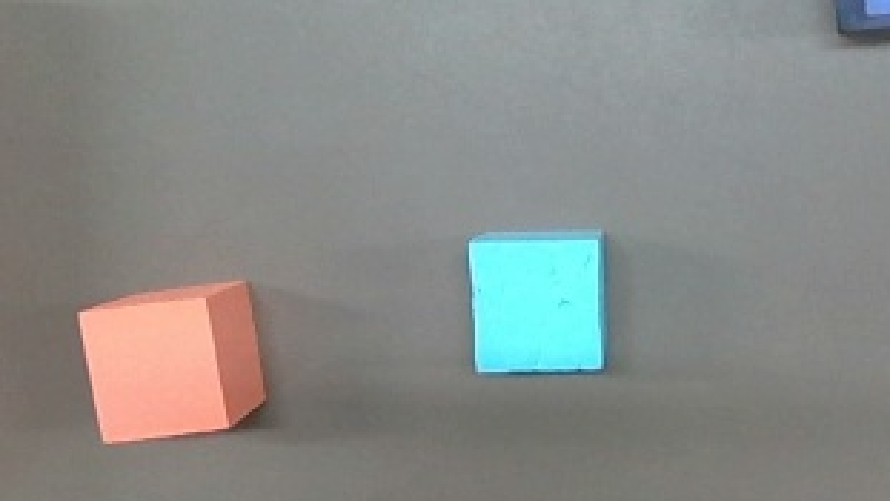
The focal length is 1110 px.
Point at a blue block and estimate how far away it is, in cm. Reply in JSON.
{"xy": [542, 322], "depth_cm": 49.8}
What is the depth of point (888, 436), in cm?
57.0
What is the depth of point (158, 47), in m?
0.54
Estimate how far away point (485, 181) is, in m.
0.55
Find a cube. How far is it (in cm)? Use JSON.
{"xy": [173, 356], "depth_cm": 50.1}
